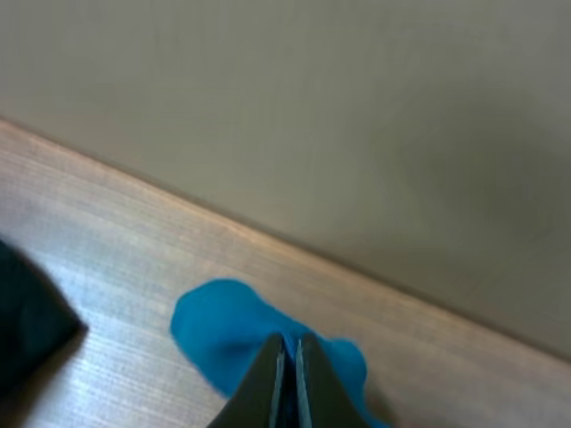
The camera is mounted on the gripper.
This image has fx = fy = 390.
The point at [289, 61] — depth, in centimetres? Depth: 15.8 centimetres.
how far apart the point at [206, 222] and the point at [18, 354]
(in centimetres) I'd say 15.5 centimetres.
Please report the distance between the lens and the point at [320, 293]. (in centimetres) The point at [320, 293] sits about 31.7 centimetres away.
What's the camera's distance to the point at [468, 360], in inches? Depth: 12.2 inches.
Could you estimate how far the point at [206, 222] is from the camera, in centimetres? Close to 33.0 centimetres.
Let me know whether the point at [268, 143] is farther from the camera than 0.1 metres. Yes
